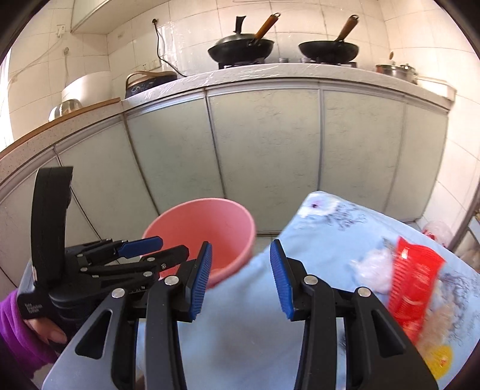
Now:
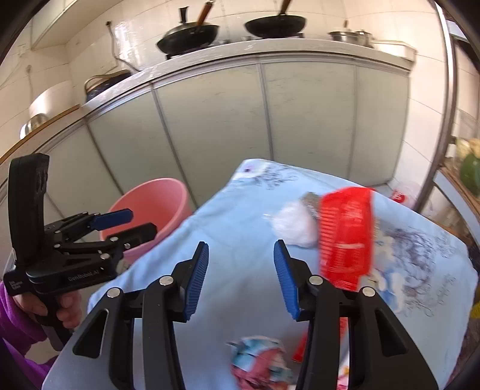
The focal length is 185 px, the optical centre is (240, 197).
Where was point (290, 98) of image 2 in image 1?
[345, 130]
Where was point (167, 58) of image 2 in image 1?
[219, 66]
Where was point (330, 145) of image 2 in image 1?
[373, 181]
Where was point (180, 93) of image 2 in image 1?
[235, 106]
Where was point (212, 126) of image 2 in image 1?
[264, 147]
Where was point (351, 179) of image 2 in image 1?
[386, 215]
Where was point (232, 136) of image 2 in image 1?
[283, 160]
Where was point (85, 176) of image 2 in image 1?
[117, 176]
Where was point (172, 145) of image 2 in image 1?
[218, 160]
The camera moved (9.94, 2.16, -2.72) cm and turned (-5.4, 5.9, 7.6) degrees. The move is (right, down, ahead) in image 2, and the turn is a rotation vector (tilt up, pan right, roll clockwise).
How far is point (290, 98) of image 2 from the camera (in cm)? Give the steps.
In image 1: (345, 130)
Lens distortion: too large to triangulate
Depth by eye ≈ 60.3 cm
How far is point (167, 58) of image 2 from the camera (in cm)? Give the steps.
In image 1: (219, 66)
Lens distortion: too large to triangulate
Depth by eye ≈ 63.2 cm
